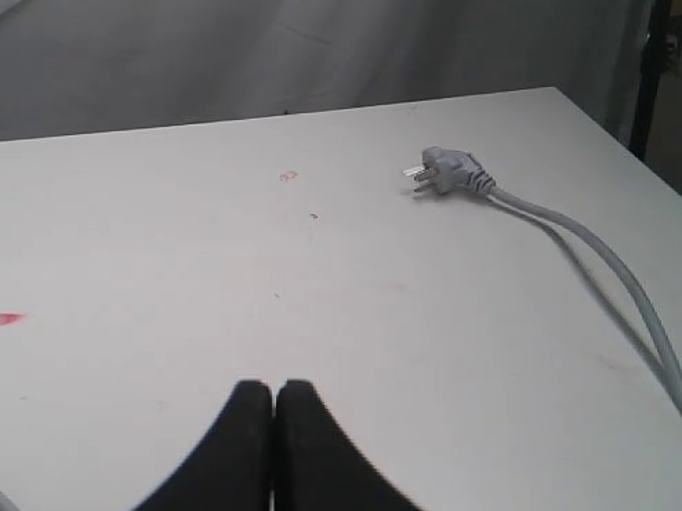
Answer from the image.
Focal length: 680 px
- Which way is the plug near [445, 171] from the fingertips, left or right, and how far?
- Estimate: 13.8 centimeters right.
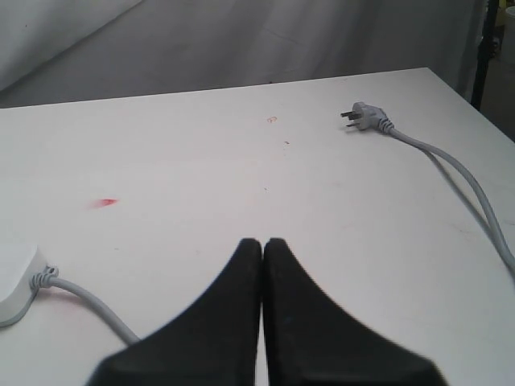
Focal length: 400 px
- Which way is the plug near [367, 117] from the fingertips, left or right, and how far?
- Estimate: 14.3 centimeters right.
